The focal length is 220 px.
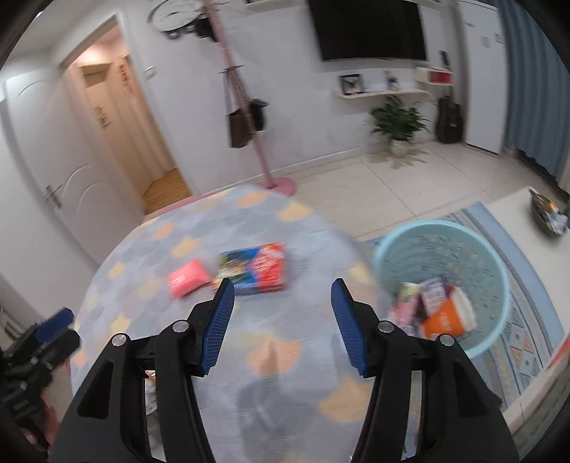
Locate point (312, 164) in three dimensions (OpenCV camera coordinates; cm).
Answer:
(24.3, -58.4, 185.7)

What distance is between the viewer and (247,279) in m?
0.252

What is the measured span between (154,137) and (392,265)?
11.174 ft

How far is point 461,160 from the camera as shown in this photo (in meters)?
1.489

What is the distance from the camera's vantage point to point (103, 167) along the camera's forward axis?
150.0cm

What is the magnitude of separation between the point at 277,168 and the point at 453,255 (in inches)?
65.51

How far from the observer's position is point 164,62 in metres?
1.070

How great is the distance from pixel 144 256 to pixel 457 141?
108.25 inches

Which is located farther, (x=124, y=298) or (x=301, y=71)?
(x=301, y=71)

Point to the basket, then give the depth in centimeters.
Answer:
(392, 249), 37.1 centimeters

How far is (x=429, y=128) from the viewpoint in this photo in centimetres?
172.5

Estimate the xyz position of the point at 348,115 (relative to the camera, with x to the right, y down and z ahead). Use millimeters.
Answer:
(539, -969, 1601)

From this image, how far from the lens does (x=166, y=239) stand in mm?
382

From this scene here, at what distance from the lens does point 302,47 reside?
1191 mm

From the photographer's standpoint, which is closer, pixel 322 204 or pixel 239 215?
pixel 239 215

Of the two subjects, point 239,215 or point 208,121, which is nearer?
point 239,215

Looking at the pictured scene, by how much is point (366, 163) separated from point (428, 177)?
562mm

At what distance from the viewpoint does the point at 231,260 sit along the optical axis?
279mm
